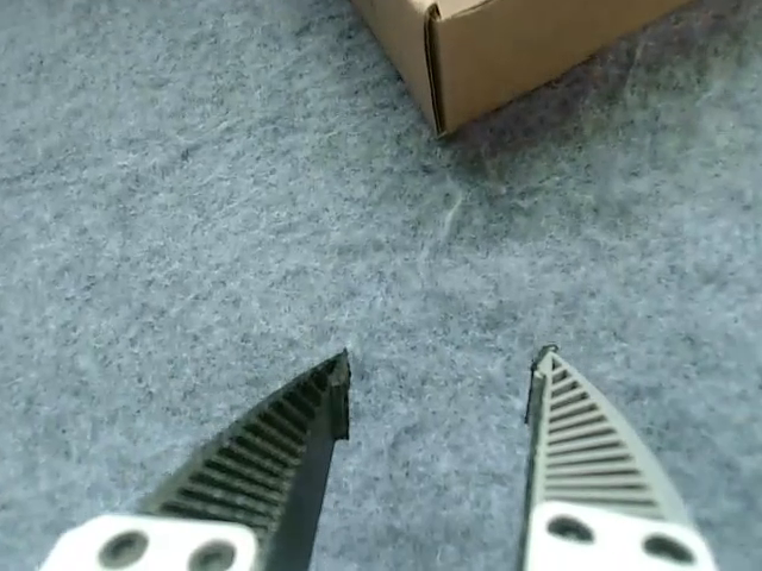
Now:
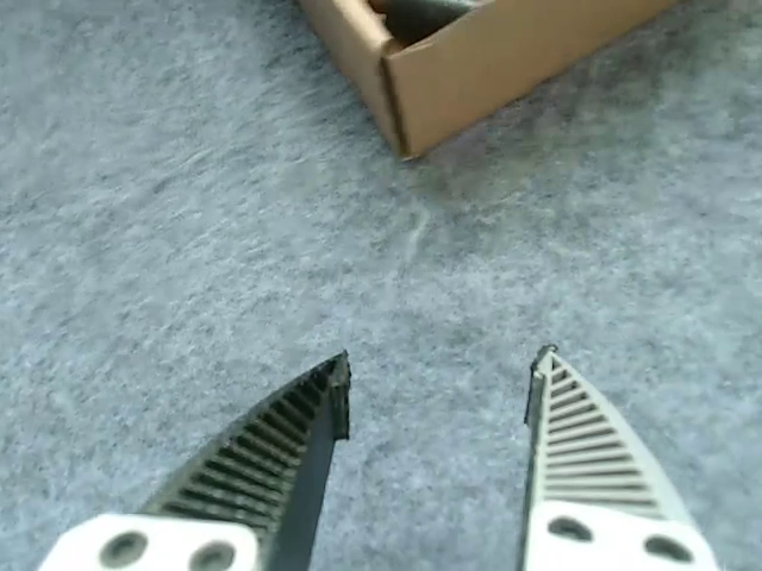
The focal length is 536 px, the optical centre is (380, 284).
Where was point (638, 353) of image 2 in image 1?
[677, 349]
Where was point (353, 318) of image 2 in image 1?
[383, 296]
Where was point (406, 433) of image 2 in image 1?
[434, 416]
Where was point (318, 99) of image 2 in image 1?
[351, 70]
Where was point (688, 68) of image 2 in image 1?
[735, 55]
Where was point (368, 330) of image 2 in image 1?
[398, 309]
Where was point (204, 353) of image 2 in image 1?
[230, 325]
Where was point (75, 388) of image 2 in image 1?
[99, 352]
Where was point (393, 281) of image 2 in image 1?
[425, 261]
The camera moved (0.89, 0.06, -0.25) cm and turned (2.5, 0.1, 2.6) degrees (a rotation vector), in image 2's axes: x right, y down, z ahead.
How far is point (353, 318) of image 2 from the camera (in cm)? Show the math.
Same point in image 1: (383, 296)
Lens distortion: small
Without the rotation = (383, 296) rotated by (-2.5, -0.1, -2.6) degrees = (383, 319)
Shift in x = 383 − 353 = 30 px
Pixels from centre = 383 − 380 = 3 px
Depth = (focal length × move right − pixels from centre × move ahead) / shift = (536 × 0.89 − 3 × (-0.25)) / 30 = (477.04 − (-0.75)) / 30 = 477.79 / 30 = 15.9 cm
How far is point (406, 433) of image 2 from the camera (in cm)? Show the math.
Same point in image 1: (434, 416)
Lens distortion: small
Without the rotation = (434, 416) rotated by (-2.5, -0.1, -2.6) degrees = (440, 438)
Shift in x = 440 − 406 = 34 px
Pixels from centre = 440 − 380 = 60 px
Depth = (focal length × move right − pixels from centre × move ahead) / shift = (536 × 0.89 − 60 × (-0.25)) / 34 = (477.04 − (-15)) / 34 = 492.04 / 34 = 14.5 cm
